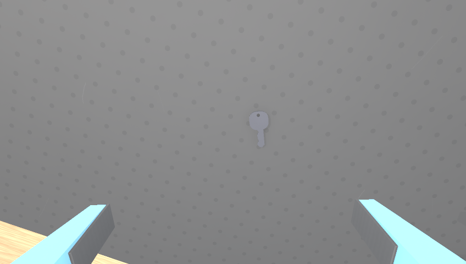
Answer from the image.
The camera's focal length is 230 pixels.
how far left-right is the key relative to the hand
Write numbers in words.
right by thirty-four millimetres
What's the left-right separation from the fingertips to the spot at x=92, y=36? Write numbers in words.
left by one hundred fifty-six millimetres
Lateral shift needed to align the end effector with the spot at x=168, y=61? Write numbers in words.
left by seventy-one millimetres
What move in the plane at right angles to the fingers makes the tool tip face the spot at x=345, y=35 head-on? Write numbers in words.
right by one hundred twenty-three millimetres, up by seventy-six millimetres
The key: how far in front of the fingers, along the direction the hand points? Write numbers in words.
one hundred ninety-one millimetres
